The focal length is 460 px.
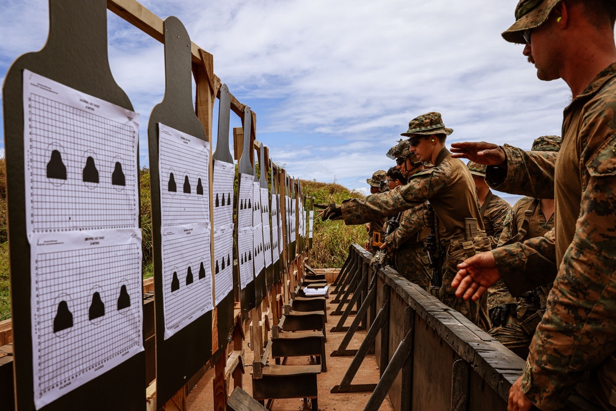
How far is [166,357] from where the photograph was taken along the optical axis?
70.6 inches

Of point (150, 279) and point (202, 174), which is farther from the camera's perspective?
point (150, 279)

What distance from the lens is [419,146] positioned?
14.8ft

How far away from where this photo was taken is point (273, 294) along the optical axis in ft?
18.0

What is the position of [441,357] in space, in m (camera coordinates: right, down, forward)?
(0.79, 0.89, 2.67)

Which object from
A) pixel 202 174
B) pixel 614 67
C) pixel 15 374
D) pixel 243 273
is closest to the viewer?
pixel 15 374

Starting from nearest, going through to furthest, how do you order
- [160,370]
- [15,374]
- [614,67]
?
[15,374]
[614,67]
[160,370]

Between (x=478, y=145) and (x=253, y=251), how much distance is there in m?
2.06

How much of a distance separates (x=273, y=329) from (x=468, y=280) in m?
3.19

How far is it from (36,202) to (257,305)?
2843 mm

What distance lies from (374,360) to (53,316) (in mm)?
5200

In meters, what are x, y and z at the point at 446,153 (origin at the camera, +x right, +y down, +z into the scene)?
(1.33, -0.50, 4.38)

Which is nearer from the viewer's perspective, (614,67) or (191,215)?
(614,67)

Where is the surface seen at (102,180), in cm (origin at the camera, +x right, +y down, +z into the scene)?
(-61, -7, 135)

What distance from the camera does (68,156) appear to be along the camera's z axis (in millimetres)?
1215

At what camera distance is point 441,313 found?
2797 millimetres

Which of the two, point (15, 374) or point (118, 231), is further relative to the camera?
point (118, 231)

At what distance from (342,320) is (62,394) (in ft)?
20.8

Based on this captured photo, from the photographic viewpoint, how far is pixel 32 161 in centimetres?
109

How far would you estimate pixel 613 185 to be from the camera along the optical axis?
118 centimetres

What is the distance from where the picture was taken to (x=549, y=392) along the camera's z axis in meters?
1.29

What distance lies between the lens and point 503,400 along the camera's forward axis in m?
1.78

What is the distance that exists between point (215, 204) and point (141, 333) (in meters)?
0.98
